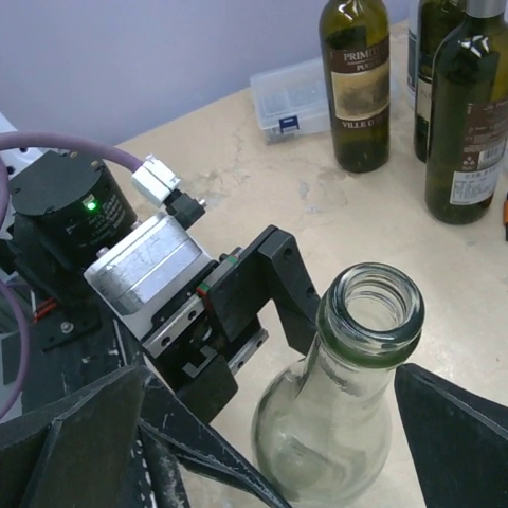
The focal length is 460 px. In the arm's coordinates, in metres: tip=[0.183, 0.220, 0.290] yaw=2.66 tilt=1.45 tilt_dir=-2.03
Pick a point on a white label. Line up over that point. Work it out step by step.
White label: pixel (471, 184)
Going straight down, the gripper lands at: (316, 474)
Error right in the image ≈ 0.169 m
Error up in the image ≈ 0.292 m
Image right, in the arm's axes = (cos(yaw), sin(yaw)) = (cos(2.66), sin(2.66)) = (-0.886, 0.463)
Image up, in the arm's axes = (-sin(yaw), cos(yaw)) = (-0.463, -0.886)
Move = error right × image right + error up × image up = 0.169 × (-0.886, 0.463) + 0.292 × (-0.463, -0.886) = (-0.285, -0.180) m
Goal = tip + move = (0.183, 0.220) + (-0.285, -0.180) = (-0.102, 0.040) m
Distance to move = √((-0.285)² + (-0.180)²) = 0.337 m
Lined up before the move (within 0.02 m)? 0.337 ≥ 0.02, so no
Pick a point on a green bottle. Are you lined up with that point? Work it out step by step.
Green bottle: pixel (350, 57)
Going straight down, the gripper lands at: (316, 474)
Error right in the image ≈ 0.067 m
Error up in the image ≈ 0.403 m
Image right, in the arm's axes = (cos(yaw), sin(yaw)) = (cos(2.66), sin(2.66)) = (-0.886, 0.463)
Image up, in the arm's axes = (-sin(yaw), cos(yaw)) = (-0.463, -0.886)
Move = error right × image right + error up × image up = 0.067 × (-0.886, 0.463) + 0.403 × (-0.463, -0.886) = (-0.246, -0.326) m
Goal = tip + move = (0.183, 0.220) + (-0.246, -0.326) = (-0.063, -0.106) m
Distance to move = √((-0.246)² + (-0.326)²) = 0.408 m
Lined up (within 0.02 m)? 0.408 ≥ 0.02, so no
